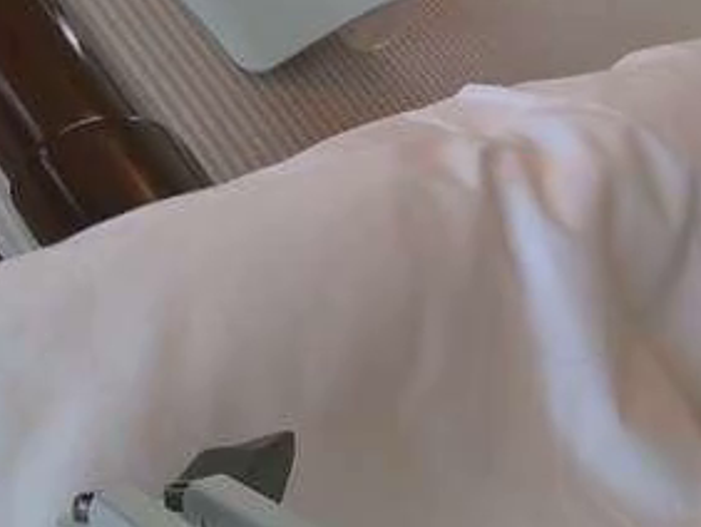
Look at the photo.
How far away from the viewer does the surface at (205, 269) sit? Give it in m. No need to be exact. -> ~0.24m.
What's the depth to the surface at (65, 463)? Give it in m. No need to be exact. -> ~0.19m.
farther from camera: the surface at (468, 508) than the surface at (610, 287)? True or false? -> False.
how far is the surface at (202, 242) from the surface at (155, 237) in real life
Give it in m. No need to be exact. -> ~0.01m.
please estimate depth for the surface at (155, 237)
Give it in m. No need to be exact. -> ~0.25m.
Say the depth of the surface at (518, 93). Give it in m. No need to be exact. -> ~0.41m.
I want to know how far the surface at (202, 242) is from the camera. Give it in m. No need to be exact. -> ~0.25m.
